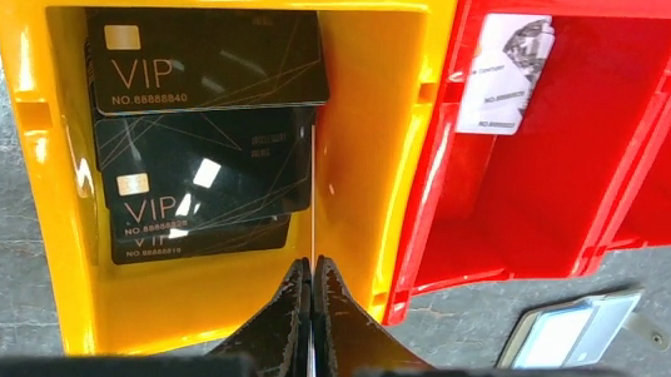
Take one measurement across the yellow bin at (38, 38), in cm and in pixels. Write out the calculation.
Real size ≈ 11.8 cm
Edge pixels: (22, 150), (413, 171)
Size in the image = sqrt((413 - 22)^2 + (171 - 150)^2) = 392 px
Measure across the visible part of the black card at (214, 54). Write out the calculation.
Real size ≈ 8.4 cm
Edge pixels: (90, 62), (321, 49)
Size in the image = sqrt((321 - 90)^2 + (62 - 49)^2) = 231 px
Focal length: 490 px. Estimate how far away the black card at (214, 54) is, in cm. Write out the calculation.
Distance = focal length * real size / size in the image = 490 * 8.4 / 231 = 17.8 cm
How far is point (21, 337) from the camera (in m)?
0.238
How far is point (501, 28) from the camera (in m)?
0.226
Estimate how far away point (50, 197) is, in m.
0.127
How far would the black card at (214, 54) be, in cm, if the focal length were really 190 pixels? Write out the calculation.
Distance = focal length * real size / size in the image = 190 * 8.4 / 231 = 6.9 cm
